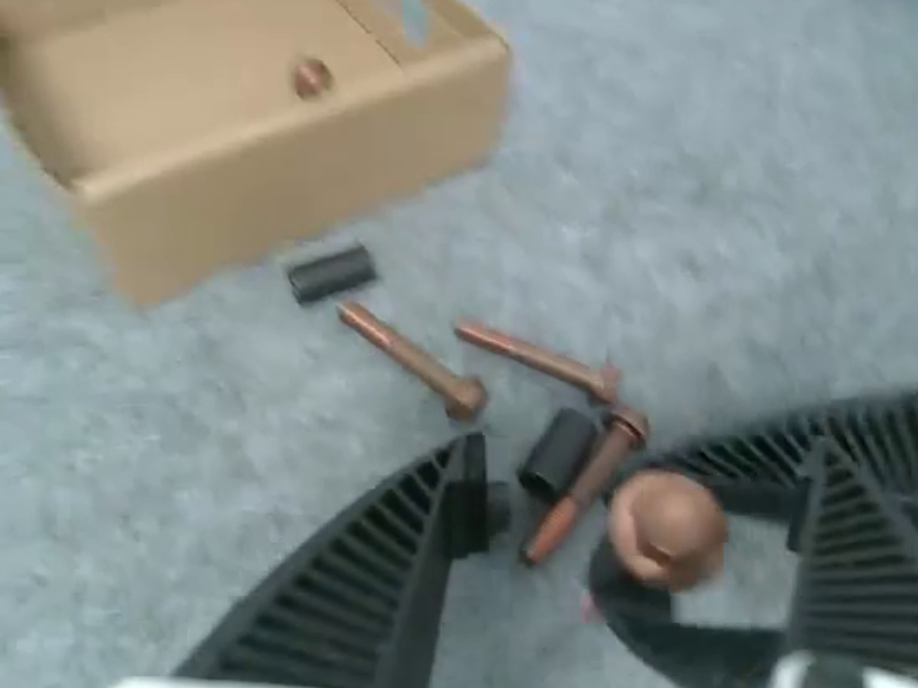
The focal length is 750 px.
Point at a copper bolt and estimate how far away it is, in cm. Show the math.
Location: (665, 531)
Opposite edges: (606, 525), (726, 538)
Size in pixels = √((726 - 606)² + (538 - 525)²) = 121 px
True size ≈ 2.1 cm
Distance = focal length × true size / size in pixels = 750 × 2.1 / 121 = 13.0 cm
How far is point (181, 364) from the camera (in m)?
0.300
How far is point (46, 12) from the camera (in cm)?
37.8
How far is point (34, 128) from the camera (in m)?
0.350
